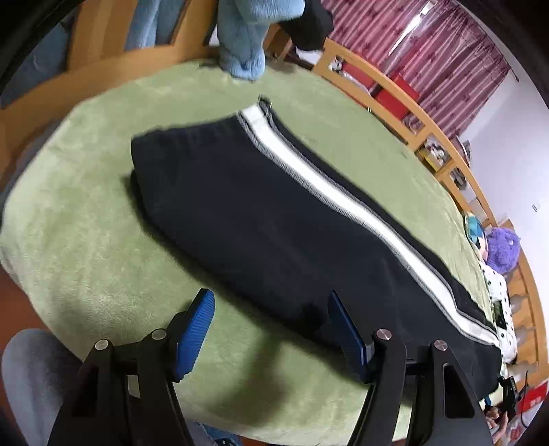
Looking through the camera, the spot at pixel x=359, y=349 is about 68 mm away.
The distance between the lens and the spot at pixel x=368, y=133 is 652 mm.
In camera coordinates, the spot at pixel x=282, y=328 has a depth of 144 mm.
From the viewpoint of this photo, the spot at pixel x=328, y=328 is 145 mm away.
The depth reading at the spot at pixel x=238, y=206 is 167 mm.
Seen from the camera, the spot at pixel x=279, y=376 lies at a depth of 123 mm.
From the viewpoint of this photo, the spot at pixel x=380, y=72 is 700 mm away.
